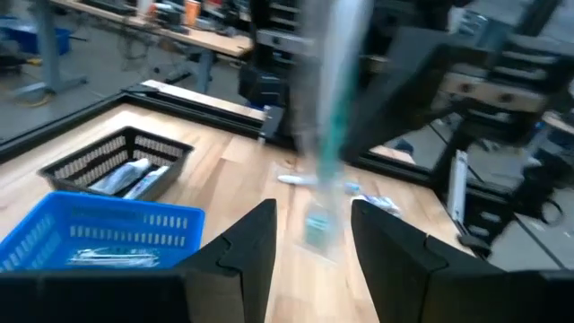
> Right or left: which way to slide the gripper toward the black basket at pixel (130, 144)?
left
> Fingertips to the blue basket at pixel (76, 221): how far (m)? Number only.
0.305
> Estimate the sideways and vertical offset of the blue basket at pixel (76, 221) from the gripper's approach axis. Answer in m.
left: 0.234, down: 0.104
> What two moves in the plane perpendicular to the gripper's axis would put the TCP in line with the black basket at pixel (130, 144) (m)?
left: 0.256, down: 0.068
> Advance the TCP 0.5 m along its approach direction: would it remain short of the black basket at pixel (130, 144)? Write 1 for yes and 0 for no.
0
